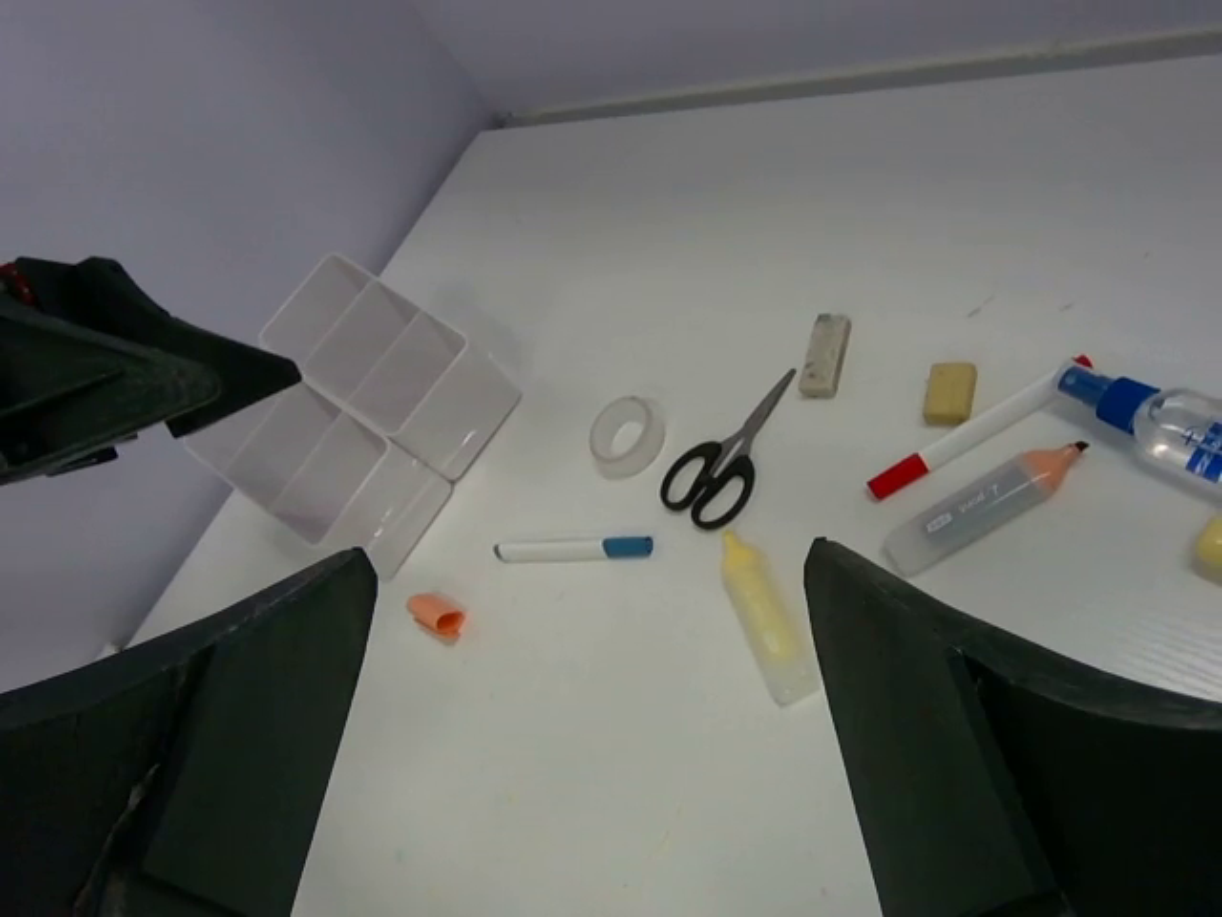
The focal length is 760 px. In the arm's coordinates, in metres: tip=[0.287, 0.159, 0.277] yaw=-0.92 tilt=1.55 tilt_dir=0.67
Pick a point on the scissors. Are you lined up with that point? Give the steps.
Scissors: pixel (722, 459)
Going straight down, the gripper lands at: (902, 824)
Error right in the image ≈ -0.056 m
Error up in the image ≈ 0.211 m
Image right, in the arm's axes = (cos(yaw), sin(yaw)) = (cos(-0.92), sin(-0.92)) = (0.606, -0.796)
Image up, in the arm's axes = (-sin(yaw), cos(yaw)) = (0.796, 0.606)
Move = error right × image right + error up × image up = -0.056 × (0.606, -0.796) + 0.211 × (0.796, 0.606) = (0.134, 0.172) m
Target = tip + move = (0.287, 0.159) + (0.134, 0.172) = (0.421, 0.331) m
Distance to move = √(0.134² + 0.172²) = 0.218 m
Lined up (within 0.02 m)? 0.218 ≥ 0.02, so no
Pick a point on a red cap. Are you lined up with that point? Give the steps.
Red cap: pixel (909, 469)
Going straight down, the gripper lands at: (902, 824)
Error right in the image ≈ 0.046 m
Error up in the image ≈ 0.161 m
Image right, in the arm's axes = (cos(yaw), sin(yaw)) = (cos(-0.92), sin(-0.92)) = (0.606, -0.796)
Image up, in the arm's axes = (-sin(yaw), cos(yaw)) = (0.796, 0.606)
Move = error right × image right + error up × image up = 0.046 × (0.606, -0.796) + 0.161 × (0.796, 0.606) = (0.156, 0.061) m
Target = tip + move = (0.287, 0.159) + (0.156, 0.061) = (0.443, 0.220) m
Distance to move = √(0.156² + 0.061²) = 0.168 m
Lined up (within 0.02 m)? 0.168 ≥ 0.02, so no
